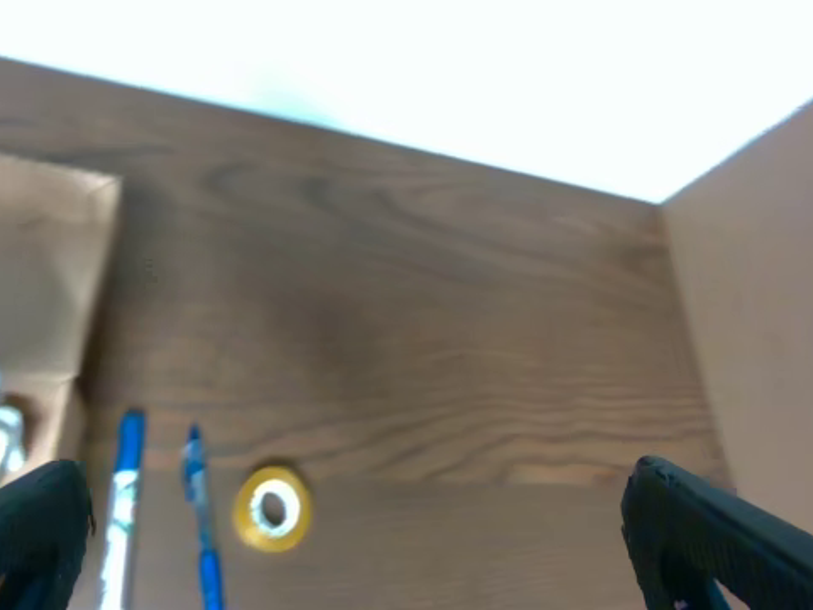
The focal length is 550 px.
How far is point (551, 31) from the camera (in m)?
0.477
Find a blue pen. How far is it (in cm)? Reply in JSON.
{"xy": [193, 449], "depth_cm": 40.5}
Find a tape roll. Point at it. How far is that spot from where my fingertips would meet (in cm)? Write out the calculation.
Where the fingertips would meet: pixel (351, 504), depth ≈ 9.5 cm
Tape roll: pixel (268, 534), depth ≈ 38.9 cm
Forward = object depth − fingertip depth = 38.9 − 9.5 = 29.4 cm
Right of the fingertips ≈ -5.9 cm
Down from the fingertips ≈ 13.0 cm
Total distance = √(forward² + right² + down²) = √(29.4² + (-5.9)² + 13.0²) = 32.7 cm
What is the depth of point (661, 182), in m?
0.666
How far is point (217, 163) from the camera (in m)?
0.515
